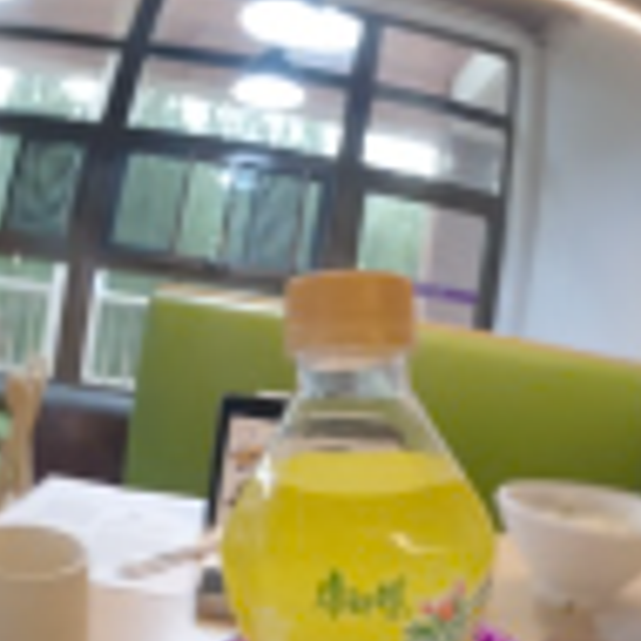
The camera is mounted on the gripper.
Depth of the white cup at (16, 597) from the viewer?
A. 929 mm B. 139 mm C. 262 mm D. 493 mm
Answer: C.
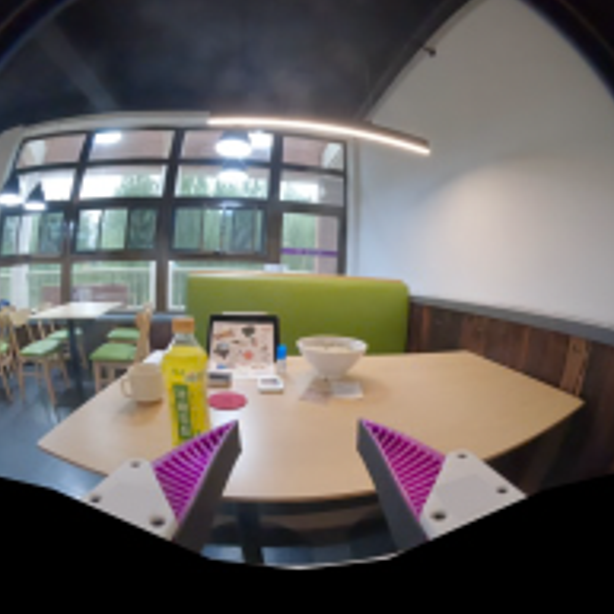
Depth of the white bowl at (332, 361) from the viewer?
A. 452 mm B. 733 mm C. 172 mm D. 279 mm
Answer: B.
